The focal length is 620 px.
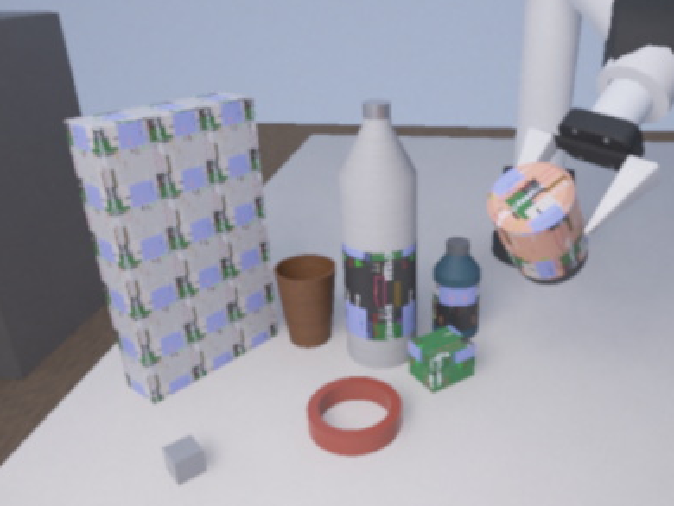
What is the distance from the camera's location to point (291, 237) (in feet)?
3.705

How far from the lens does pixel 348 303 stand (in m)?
0.741

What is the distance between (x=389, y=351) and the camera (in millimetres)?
739

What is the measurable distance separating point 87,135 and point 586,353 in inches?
23.85

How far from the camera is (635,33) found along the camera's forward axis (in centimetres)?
57.6

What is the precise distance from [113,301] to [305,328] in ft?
0.724

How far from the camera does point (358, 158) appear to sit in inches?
26.04

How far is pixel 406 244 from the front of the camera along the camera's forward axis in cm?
69.1

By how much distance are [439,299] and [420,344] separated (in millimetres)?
91

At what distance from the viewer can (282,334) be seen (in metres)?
0.836

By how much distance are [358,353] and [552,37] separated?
494 mm

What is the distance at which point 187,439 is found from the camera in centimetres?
62.0

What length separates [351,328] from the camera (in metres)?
0.750

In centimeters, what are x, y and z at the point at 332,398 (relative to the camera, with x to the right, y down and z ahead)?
(-0.4, 16.0, 68.7)

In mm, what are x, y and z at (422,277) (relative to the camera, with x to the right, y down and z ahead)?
(134, 38, 961)

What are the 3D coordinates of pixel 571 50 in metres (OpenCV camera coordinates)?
(0.322, -0.278, 0.825)
